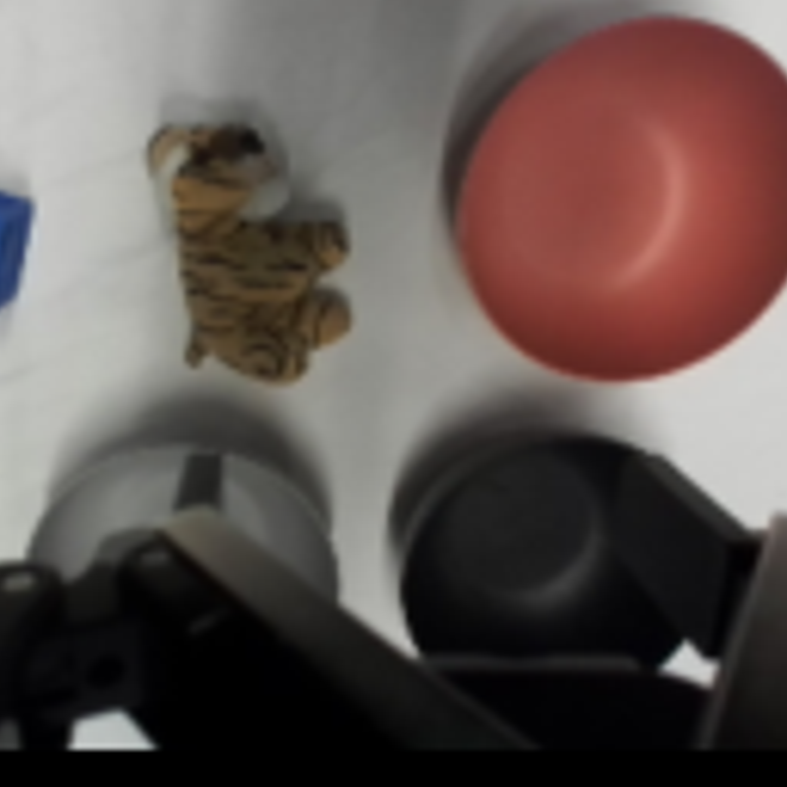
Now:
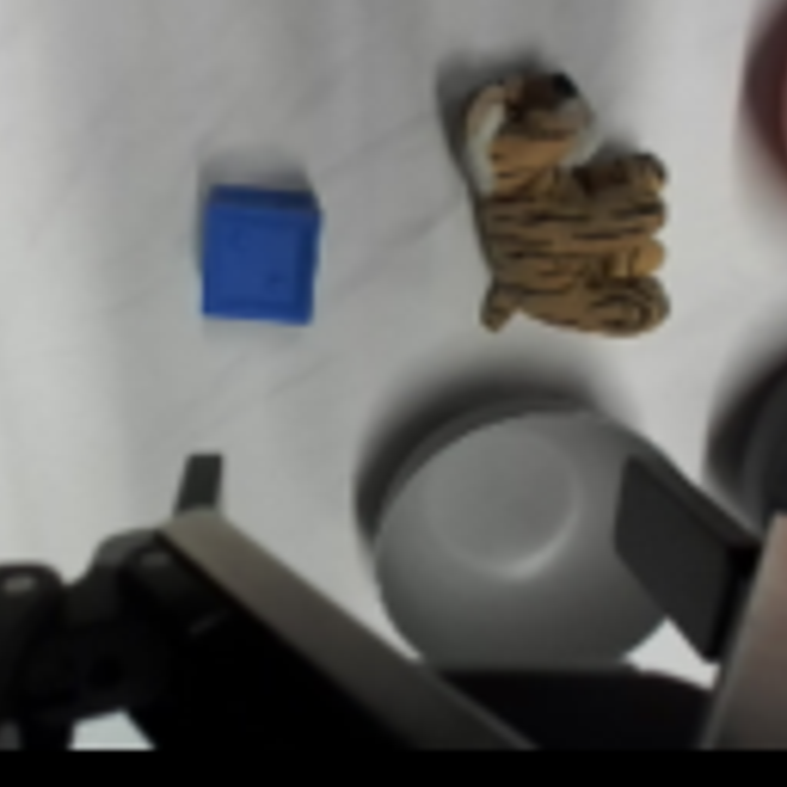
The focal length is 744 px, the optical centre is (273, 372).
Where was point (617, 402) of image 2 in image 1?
[307, 461]
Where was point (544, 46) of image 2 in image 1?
[262, 106]
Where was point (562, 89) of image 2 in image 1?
[249, 144]
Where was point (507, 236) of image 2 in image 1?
[186, 273]
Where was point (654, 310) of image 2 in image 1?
[291, 363]
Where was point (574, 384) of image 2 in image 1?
[270, 435]
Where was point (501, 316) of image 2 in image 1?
[199, 355]
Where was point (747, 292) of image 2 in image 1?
[432, 375]
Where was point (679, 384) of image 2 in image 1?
[366, 452]
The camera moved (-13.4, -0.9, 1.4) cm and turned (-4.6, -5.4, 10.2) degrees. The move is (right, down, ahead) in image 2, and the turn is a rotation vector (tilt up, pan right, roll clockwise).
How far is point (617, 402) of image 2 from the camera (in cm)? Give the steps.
Match in image 1: (307, 461)
Lens distortion: small
Without the rotation = (307, 461) rotated by (4.6, 5.4, -10.2) degrees = (387, 388)
Disparity in x = 387 − 617 = -230 px
Pixels from centre = 387 − 273 = 114 px
Depth = (focal length × move right − pixels from centre × move ahead) ÷ disparity = (744 × (-13.4) − 114 × 1.4) ÷ (-230) = (-9969.6 − 159.6) ÷ (-230) = -10129.2 ÷ (-230) = 44.0 cm
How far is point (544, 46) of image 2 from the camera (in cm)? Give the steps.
Match in image 1: (262, 106)
Lens distortion: small
Without the rotation = (262, 106) rotated by (4.6, 5.4, -10.2) degrees = (279, 37)
Disparity in x = 279 − 544 = -265 px
Pixels from centre = 279 − 273 = 6 px
Depth = (focal length × move right − pixels from centre × move ahead) ÷ disparity = (744 × (-13.4) − 6 × 1.4) ÷ (-265) = (-9969.6 − 8.4) ÷ (-265) = -9978 ÷ (-265) = 37.7 cm
